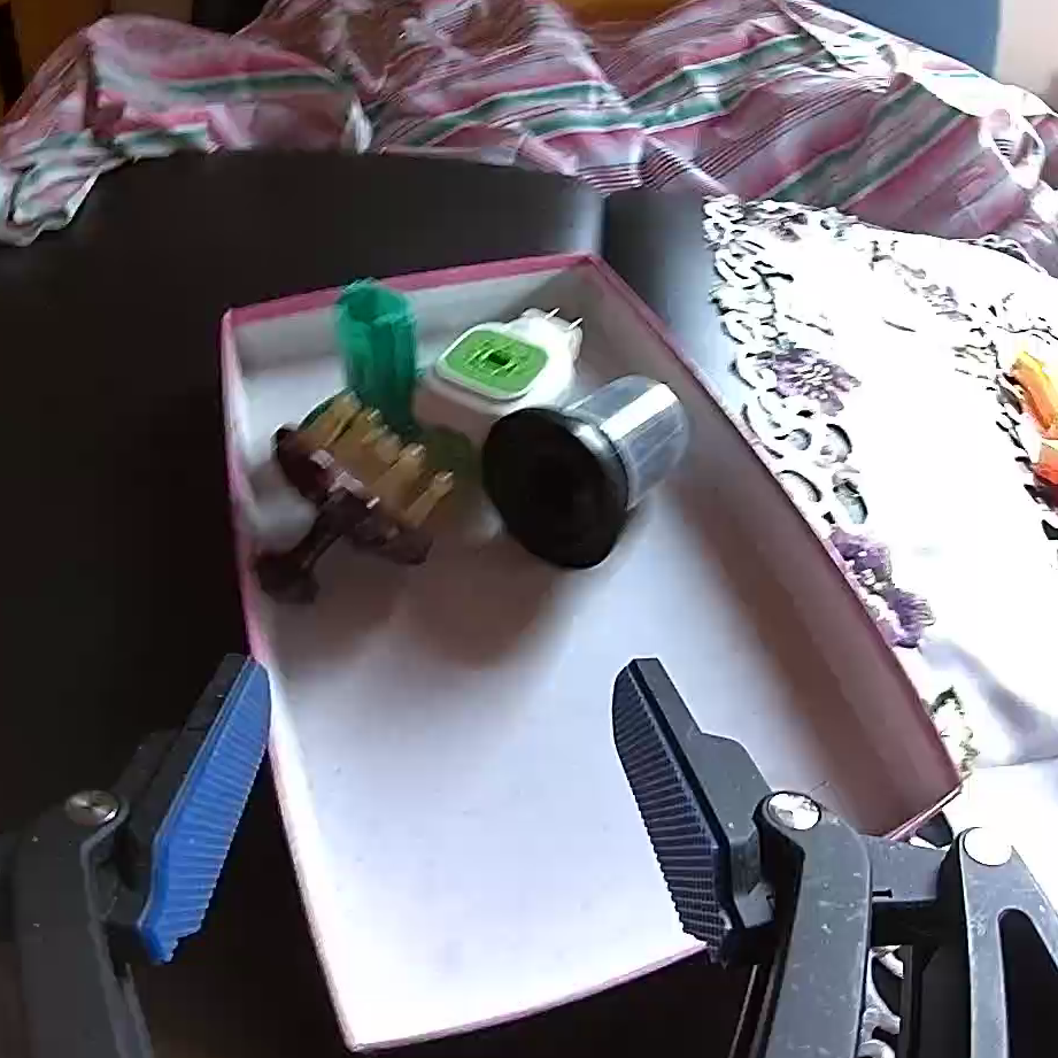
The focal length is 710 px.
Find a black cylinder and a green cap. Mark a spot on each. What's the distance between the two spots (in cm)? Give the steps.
Black cylinder: pixel (578, 472), depth ≈ 22.9 cm
Green cap: pixel (379, 352), depth ≈ 26.5 cm
Gap in the image plane ≈ 8.2 cm
Depth gap = 26.5 - 22.9 = 3.6 cm
Total distance = √(gap in the image plane² + depth gap²) = √(8.2² + 3.6²) = 9.0 cm
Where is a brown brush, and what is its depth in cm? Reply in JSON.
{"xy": [371, 484], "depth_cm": 21.5}
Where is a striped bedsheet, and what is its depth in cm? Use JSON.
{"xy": [561, 93], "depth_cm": 61.7}
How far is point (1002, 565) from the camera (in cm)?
25.4
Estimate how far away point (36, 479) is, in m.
0.291
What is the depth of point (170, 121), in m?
0.532
